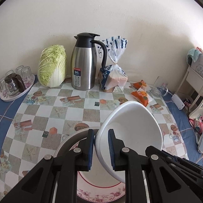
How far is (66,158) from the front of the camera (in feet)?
0.208

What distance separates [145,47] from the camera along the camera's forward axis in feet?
1.503

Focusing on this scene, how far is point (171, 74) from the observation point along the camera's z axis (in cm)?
56.4

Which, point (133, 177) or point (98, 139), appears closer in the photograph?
point (133, 177)

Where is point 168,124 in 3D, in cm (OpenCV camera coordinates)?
(33.8, 10.8, 38.8)

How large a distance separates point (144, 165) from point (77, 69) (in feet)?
1.362

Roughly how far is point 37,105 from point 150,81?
705mm

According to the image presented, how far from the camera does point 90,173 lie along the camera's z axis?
19.1 cm

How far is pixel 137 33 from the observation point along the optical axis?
1.323 feet

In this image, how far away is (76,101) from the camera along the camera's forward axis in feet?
1.350

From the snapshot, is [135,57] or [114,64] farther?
[135,57]

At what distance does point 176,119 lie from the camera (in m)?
0.422

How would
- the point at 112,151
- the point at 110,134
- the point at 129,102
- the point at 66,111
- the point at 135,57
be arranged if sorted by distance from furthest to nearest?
the point at 135,57 > the point at 66,111 > the point at 129,102 > the point at 110,134 > the point at 112,151

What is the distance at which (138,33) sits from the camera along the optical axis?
401mm

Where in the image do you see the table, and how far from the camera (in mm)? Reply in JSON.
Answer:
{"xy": [75, 112], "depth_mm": 365}

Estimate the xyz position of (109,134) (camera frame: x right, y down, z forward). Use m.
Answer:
(0.010, 0.037, 0.105)

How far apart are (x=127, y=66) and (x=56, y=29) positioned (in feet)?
1.542

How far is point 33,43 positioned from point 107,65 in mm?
470
